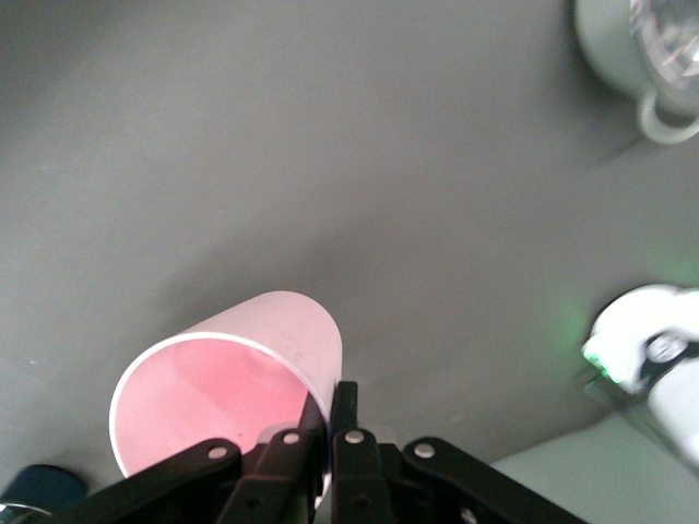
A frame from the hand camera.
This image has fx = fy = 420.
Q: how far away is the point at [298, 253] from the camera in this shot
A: 640 millimeters
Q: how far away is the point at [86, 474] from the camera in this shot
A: 938 millimeters
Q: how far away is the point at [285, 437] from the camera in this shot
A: 120 millimeters
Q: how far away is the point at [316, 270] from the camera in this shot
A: 654 millimeters
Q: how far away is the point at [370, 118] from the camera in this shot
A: 537 millimeters
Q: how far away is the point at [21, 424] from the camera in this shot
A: 853 millimeters
